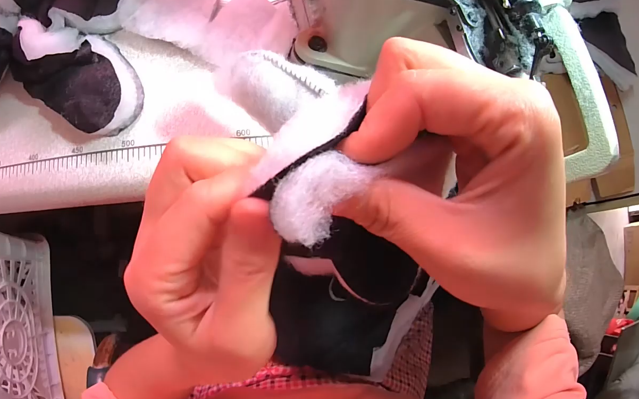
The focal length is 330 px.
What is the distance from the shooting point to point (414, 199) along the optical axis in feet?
0.330

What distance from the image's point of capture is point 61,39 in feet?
0.614

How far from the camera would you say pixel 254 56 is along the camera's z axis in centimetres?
18.8

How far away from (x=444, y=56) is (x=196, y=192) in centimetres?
9.4

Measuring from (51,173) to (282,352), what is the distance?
1.016ft

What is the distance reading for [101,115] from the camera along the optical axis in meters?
0.211

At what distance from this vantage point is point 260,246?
100mm

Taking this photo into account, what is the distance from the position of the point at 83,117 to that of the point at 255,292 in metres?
0.218

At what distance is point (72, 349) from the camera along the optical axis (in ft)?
1.222

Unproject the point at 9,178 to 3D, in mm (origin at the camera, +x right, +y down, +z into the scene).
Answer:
(-285, -23, 202)

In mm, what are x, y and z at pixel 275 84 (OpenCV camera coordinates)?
(-24, -67, 182)

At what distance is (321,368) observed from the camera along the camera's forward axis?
32.1 centimetres

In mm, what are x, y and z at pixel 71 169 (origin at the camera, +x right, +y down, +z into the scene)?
(-213, -28, 224)

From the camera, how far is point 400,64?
100mm

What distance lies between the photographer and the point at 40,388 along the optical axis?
0.297 metres
